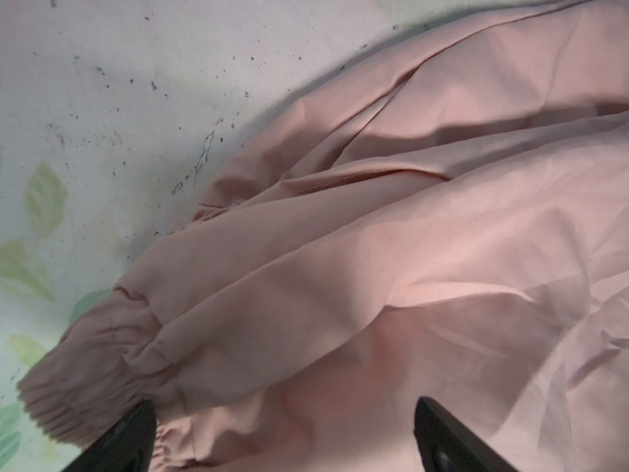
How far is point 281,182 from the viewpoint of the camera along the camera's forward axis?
0.451ft

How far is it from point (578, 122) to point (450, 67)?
9.2cm

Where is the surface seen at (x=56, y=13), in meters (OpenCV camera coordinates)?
(-0.111, -0.089, 0.109)

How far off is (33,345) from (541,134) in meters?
0.288

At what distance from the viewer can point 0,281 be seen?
0.344 ft

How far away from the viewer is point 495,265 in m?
0.172

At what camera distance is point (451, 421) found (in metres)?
0.081

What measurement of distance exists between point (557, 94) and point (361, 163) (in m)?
0.160

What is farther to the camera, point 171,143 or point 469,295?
point 469,295

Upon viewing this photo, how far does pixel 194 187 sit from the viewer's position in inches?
5.23

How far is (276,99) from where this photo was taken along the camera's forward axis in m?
0.145

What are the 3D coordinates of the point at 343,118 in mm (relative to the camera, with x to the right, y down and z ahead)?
(14, -59, 152)

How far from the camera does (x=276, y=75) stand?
0.144 m

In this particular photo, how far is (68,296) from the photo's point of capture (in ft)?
0.377

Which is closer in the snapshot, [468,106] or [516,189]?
[516,189]

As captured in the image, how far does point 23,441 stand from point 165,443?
0.102 meters

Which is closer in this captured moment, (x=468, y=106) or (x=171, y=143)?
(x=171, y=143)

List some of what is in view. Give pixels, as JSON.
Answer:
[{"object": "gathered waistband", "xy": [79, 388]}]
